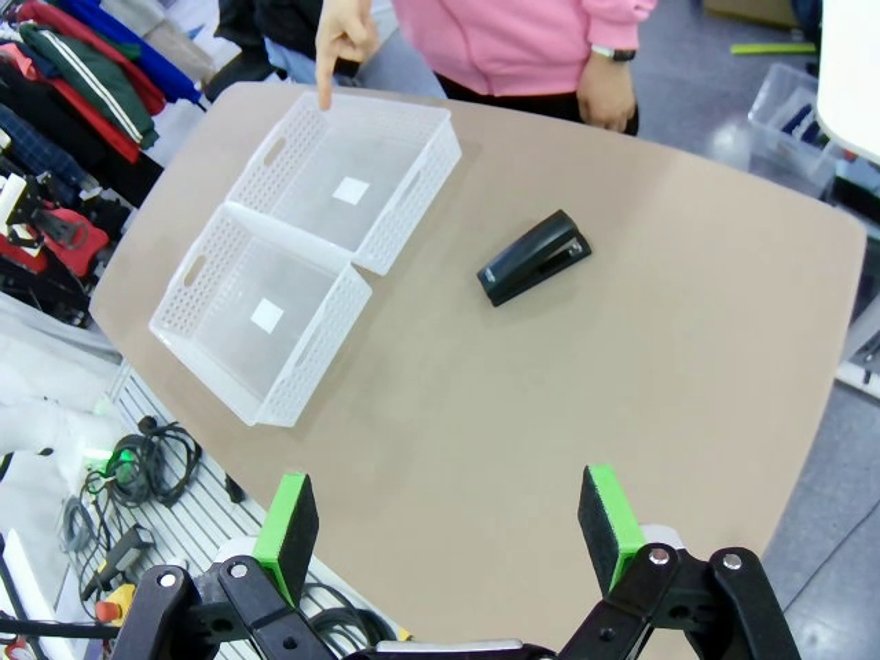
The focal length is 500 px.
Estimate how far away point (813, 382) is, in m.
0.37
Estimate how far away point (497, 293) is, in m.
0.51
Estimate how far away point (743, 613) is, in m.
0.07
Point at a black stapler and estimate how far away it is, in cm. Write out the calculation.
Location: (552, 246)
Opposite edges: (483, 286), (577, 230)
Size in pixels = √((577 − 483)² + (286 − 230)²) = 109 px
Actual size ≈ 11.0 cm
Depth = focal length × actual size / size in pixels = 500 × 11.0 / 109 = 50.5 cm
